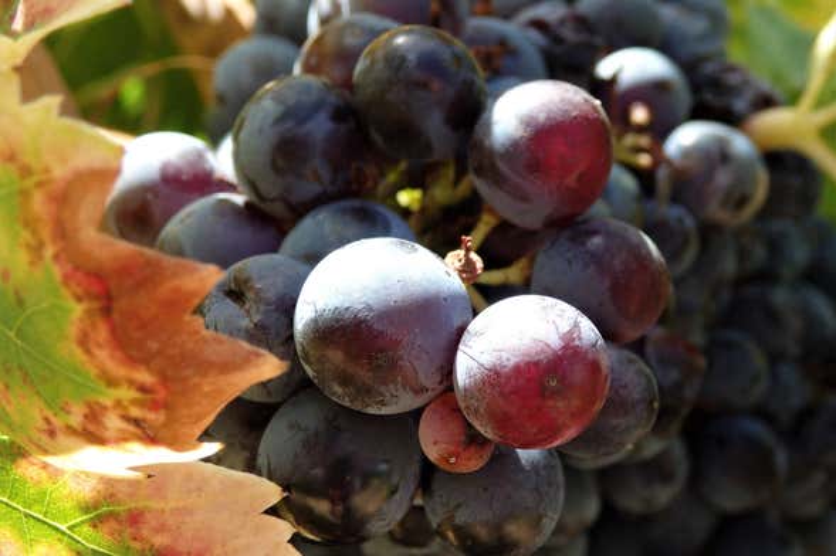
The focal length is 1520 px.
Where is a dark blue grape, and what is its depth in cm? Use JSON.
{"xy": [381, 325], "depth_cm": 14.3}
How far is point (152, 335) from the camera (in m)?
0.148
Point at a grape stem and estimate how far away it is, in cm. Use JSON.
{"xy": [508, 274], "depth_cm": 16.8}
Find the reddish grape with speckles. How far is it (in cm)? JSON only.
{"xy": [531, 372], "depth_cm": 14.1}
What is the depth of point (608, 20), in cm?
21.5
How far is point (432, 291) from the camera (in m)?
0.145
